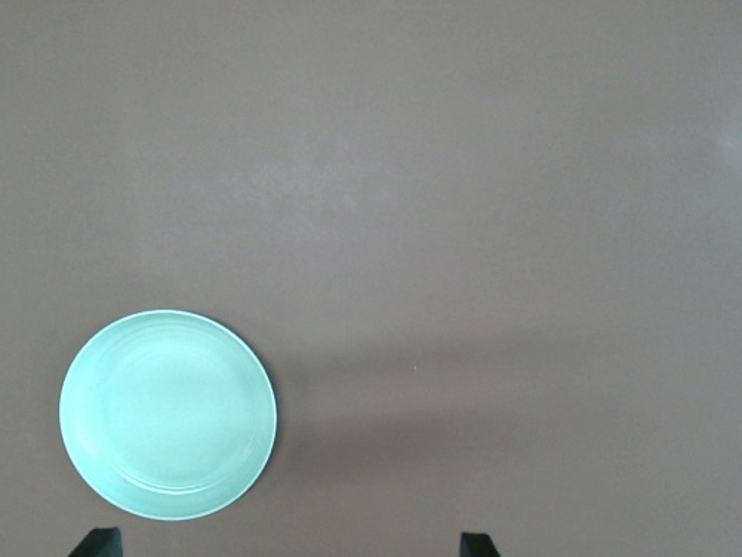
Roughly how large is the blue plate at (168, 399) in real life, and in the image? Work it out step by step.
Physical size ≈ 19.8 cm
Edges: (59, 414), (276, 414)
Apparent size = 276 − 59 = 217 px
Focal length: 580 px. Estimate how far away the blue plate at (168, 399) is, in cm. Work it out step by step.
Distance from the camera = focal length × physical size / apparent size = 580 × 19.8 / 217 = 52.9 cm
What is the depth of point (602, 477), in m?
0.556
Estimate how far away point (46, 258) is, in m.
0.529
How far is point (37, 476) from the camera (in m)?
0.556
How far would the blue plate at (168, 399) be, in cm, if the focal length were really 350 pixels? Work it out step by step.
Distance from the camera = focal length × physical size / apparent size = 350 × 19.8 / 217 = 31.9 cm
